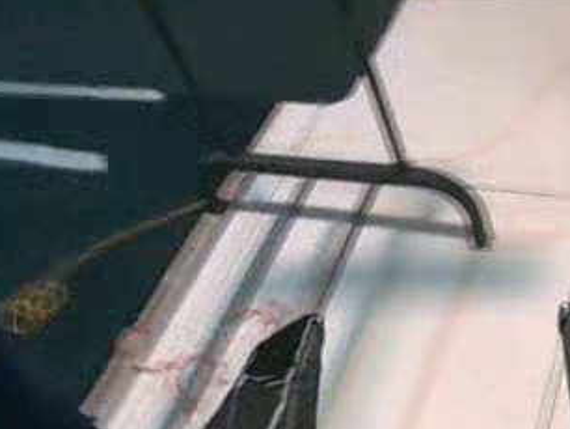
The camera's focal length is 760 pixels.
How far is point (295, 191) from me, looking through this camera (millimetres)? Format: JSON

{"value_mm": 1245}

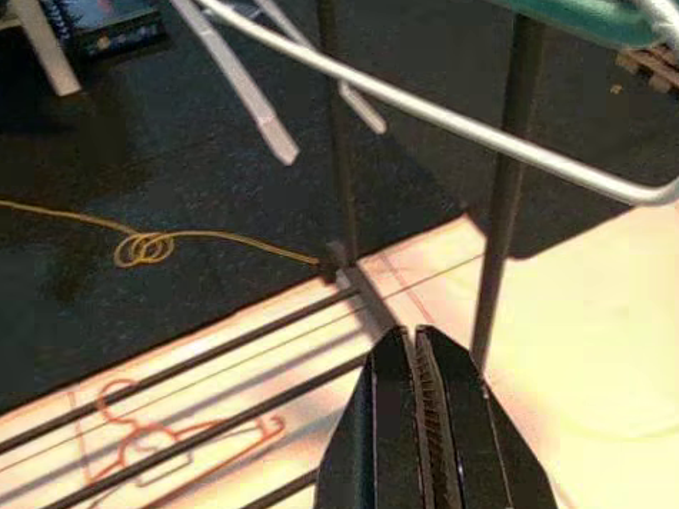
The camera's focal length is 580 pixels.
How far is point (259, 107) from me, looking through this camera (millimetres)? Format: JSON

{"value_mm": 1236}

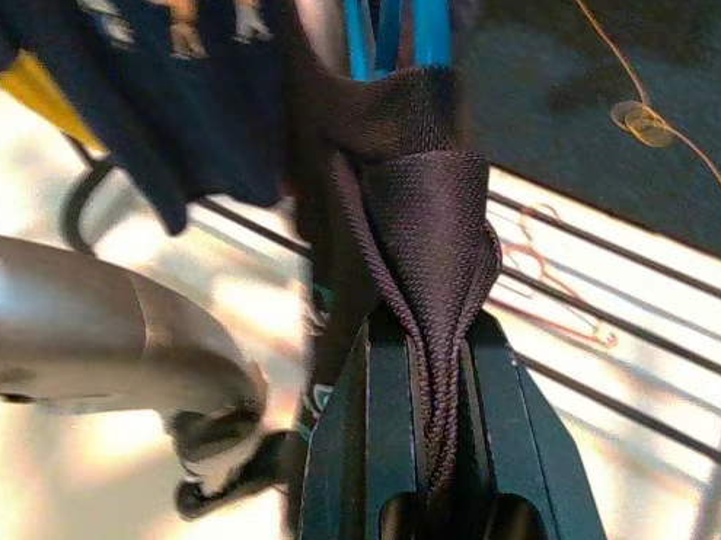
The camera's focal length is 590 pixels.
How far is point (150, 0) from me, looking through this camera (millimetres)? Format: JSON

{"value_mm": 429}

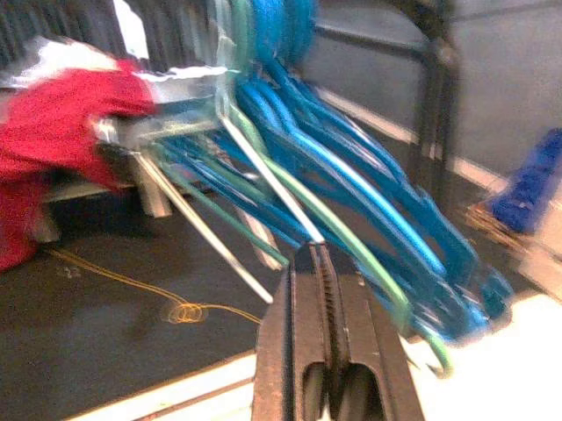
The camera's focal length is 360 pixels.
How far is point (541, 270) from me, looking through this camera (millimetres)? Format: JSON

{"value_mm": 1070}

